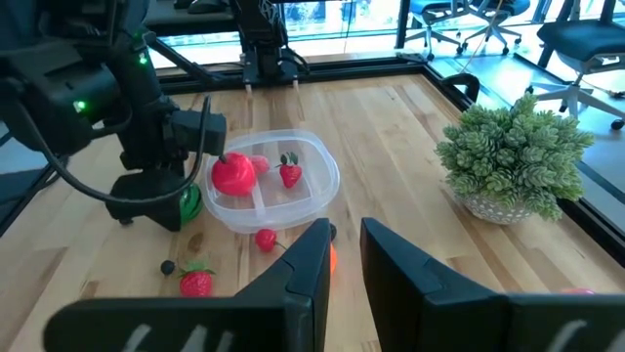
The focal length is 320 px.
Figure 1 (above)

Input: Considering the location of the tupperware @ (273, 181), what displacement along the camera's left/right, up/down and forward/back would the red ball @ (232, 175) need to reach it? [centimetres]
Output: right by 4.6, then down by 0.8, then forward by 5.3
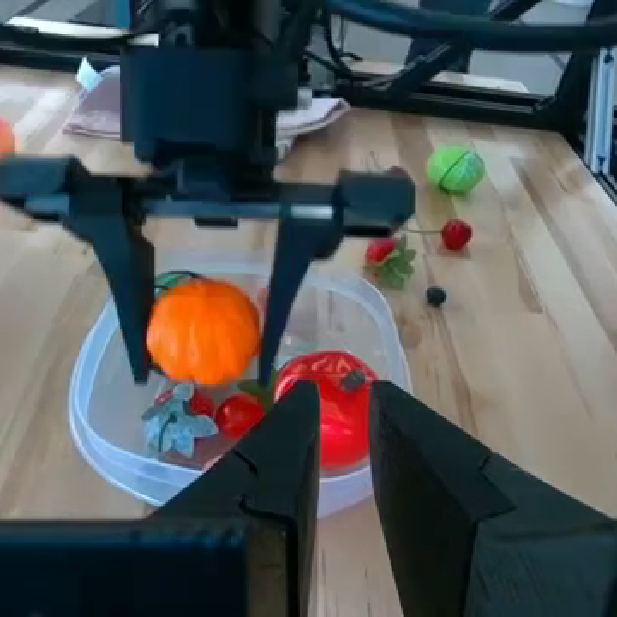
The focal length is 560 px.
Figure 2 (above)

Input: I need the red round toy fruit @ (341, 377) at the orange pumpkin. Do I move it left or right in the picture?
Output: left
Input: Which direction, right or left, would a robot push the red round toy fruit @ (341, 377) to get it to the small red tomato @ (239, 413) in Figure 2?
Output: left
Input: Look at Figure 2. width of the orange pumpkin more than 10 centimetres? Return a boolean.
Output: False
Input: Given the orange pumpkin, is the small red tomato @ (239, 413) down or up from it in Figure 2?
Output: down
